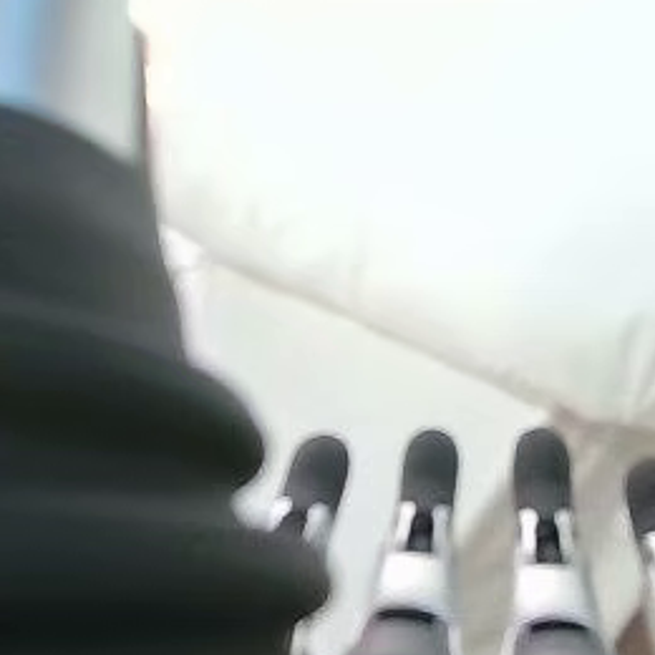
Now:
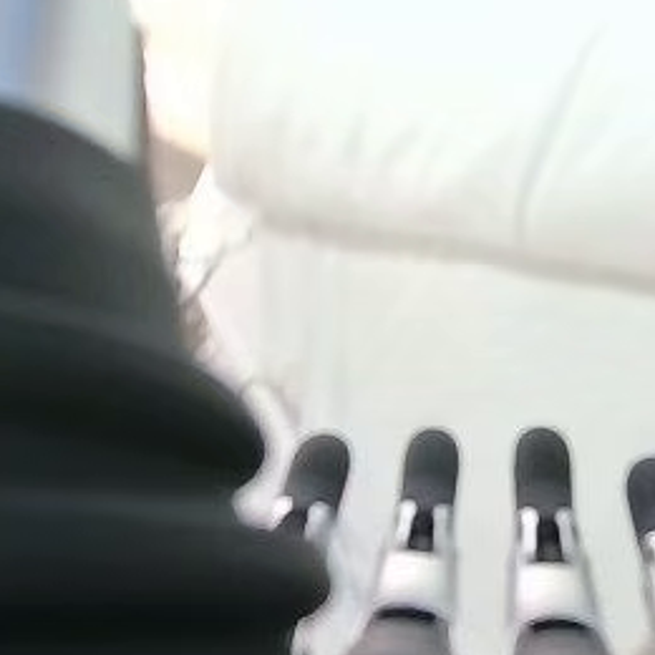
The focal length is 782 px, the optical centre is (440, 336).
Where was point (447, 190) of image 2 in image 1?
[313, 265]
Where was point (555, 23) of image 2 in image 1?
[383, 154]
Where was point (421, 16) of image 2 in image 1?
[308, 122]
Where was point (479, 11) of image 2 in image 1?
[343, 129]
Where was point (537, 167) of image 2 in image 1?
[365, 261]
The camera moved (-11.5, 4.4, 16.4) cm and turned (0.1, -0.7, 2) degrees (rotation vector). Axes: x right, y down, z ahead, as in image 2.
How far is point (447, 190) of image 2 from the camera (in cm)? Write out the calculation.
Same point in image 1: (313, 265)
Lens distortion: small
With the camera's turn undone = (313, 265) rotated by (-0.1, 0.7, -2) degrees = (320, 271)
Shift in x = 320 − 447 = -127 px
Pixels from centre = 320 − 440 = -120 px
Depth = (focal length × move right − pixels from centre × move ahead) / shift = (782 × (-11.5) − (-120) × 16.4) / (-127) = (-8993 − (-1968)) / (-127) = -7025 / (-127) = 55.3 cm
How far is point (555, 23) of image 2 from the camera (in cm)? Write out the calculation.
Same point in image 1: (383, 154)
Lens distortion: small
With the camera's turn undone = (383, 154) rotated by (-0.1, 0.7, -2) degrees = (386, 158)
Shift in x = 386 − 555 = -169 px
Pixels from centre = 386 − 440 = -54 px
Depth = (focal length × move right − pixels from centre × move ahead) / shift = (782 × (-11.5) − (-54) × 16.4) / (-169) = (-8993 − (-885.6)) / (-169) = -8107.4 / (-169) = 48.0 cm
